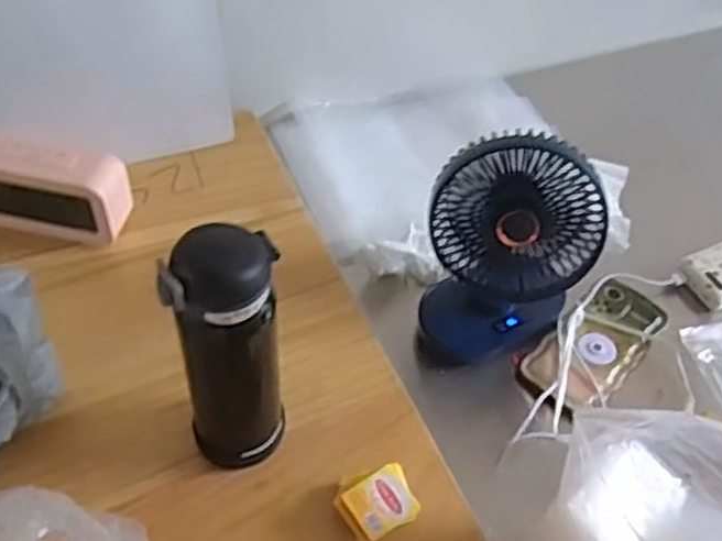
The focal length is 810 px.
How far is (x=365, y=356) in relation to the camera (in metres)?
0.681

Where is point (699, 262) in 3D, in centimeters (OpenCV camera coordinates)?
(35.1, -0.9, 81.9)

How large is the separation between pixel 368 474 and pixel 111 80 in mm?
428

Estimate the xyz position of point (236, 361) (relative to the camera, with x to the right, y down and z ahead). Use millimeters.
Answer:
(-81, 59, 529)

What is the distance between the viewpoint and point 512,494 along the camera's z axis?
0.709 m

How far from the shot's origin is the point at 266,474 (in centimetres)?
61.5

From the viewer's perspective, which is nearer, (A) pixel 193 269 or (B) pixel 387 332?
(A) pixel 193 269

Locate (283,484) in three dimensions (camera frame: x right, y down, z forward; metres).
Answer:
(-0.058, 0.160, 0.608)

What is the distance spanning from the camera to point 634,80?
1164 millimetres

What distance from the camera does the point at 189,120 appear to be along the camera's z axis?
803mm

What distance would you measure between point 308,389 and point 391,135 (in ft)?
1.218

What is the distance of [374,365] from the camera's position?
26.62 inches

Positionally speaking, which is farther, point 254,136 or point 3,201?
point 254,136

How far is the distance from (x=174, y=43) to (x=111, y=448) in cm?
36.6

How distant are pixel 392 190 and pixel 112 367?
0.345 m

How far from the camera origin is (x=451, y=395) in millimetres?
739

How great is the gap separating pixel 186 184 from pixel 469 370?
330mm

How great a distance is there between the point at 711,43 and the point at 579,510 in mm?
882

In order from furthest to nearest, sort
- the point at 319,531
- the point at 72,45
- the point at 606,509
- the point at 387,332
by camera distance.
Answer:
the point at 387,332 → the point at 72,45 → the point at 319,531 → the point at 606,509

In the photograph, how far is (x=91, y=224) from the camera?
2.394 ft

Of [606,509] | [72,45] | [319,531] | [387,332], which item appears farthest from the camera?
[387,332]

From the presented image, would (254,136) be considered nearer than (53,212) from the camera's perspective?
No

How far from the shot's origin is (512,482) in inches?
28.00
